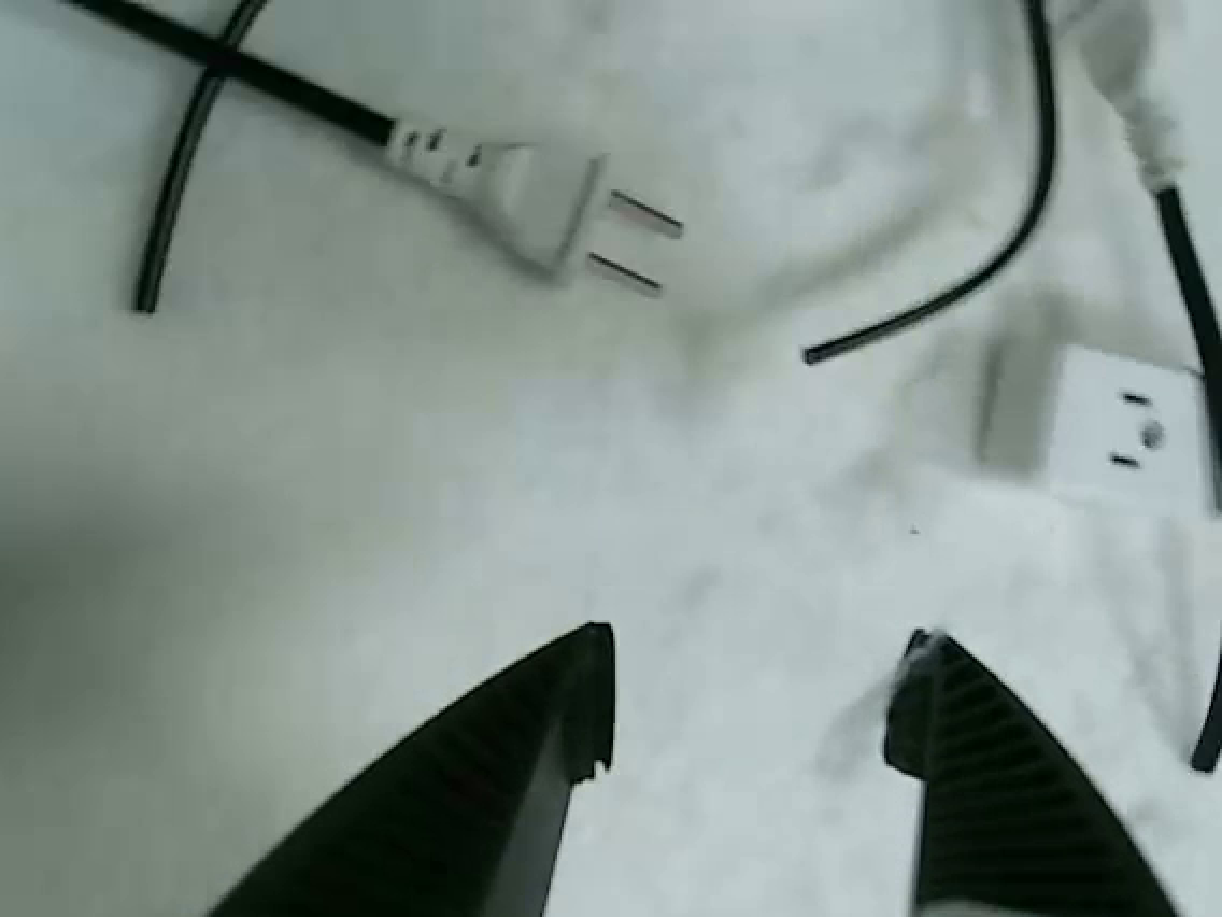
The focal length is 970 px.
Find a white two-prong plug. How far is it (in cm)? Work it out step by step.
Position in the image: (541, 194)
Edge pixels: (519, 259), (543, 145)
Span in pixels = √((543 - 519)² + (259 - 145)²) = 116 px
Actual span ≈ 2.1 cm
Distance = focal length · actual span / span in pixels = 970 · 2.1 / 116 = 17.6 cm
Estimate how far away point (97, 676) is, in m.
0.163
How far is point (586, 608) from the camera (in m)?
0.186
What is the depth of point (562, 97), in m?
0.181
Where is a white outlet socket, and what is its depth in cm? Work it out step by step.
Position in the image: (1087, 425)
Edge pixels: (988, 410), (1210, 440)
Span in pixels = √((1210 - 988)² + (440 - 410)²) = 224 px
Actual span ≈ 4.3 cm
Distance = focal length · actual span / span in pixels = 970 · 4.3 / 224 = 18.6 cm
